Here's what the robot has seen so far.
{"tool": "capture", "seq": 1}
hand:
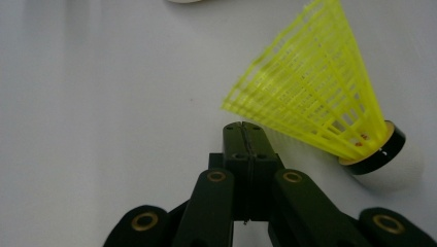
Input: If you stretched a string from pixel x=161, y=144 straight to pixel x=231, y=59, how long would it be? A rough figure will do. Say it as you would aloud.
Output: Seven centimetres
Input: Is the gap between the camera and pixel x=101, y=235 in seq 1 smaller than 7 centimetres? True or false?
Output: False
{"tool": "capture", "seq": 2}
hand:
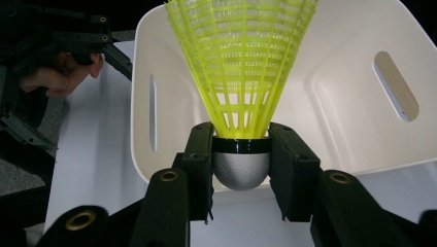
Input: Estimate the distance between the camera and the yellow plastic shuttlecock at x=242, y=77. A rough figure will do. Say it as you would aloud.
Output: Eight centimetres
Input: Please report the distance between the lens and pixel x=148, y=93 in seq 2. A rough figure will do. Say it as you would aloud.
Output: Twenty-one centimetres
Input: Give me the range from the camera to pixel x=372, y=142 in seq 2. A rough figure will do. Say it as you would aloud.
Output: Twenty-seven centimetres
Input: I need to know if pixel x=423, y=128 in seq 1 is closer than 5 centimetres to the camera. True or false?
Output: False
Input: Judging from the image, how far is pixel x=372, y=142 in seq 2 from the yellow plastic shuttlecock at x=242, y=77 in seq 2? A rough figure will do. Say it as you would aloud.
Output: Twenty-six centimetres
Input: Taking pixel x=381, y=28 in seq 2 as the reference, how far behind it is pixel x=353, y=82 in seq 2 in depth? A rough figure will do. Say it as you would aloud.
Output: Five centimetres
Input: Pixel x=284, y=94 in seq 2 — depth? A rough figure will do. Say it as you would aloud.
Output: Thirty-four centimetres
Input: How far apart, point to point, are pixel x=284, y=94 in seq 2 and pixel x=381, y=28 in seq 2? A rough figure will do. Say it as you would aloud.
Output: Fourteen centimetres
